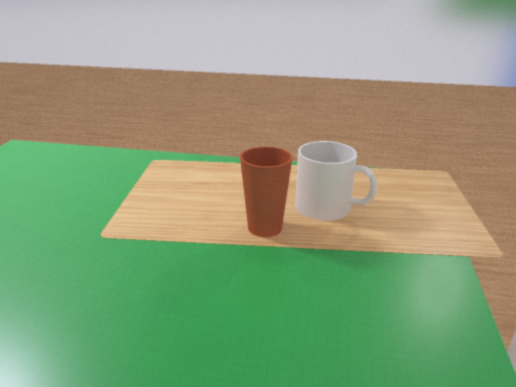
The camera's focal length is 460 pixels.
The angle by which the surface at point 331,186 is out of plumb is 0 deg.
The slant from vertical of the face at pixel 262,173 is 6 deg.
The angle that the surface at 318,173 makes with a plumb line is 0 deg.
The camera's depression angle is 28 deg.
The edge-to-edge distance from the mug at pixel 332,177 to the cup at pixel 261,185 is 0.036 metres.
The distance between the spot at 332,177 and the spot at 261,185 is 0.115 metres.
